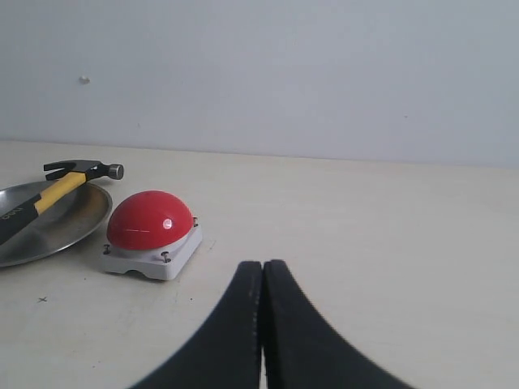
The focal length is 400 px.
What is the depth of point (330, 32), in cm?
60.8
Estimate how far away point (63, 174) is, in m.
0.600
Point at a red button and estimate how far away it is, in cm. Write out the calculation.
Location: (152, 219)
Opposite edges: (109, 220), (192, 220)
Size in pixels = 192 - 109 = 83 px
Actual size ≈ 8.9 cm
Depth = focal length × actual size / size in pixels = 400 × 8.9 / 83 = 42.9 cm
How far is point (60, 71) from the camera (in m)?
0.735
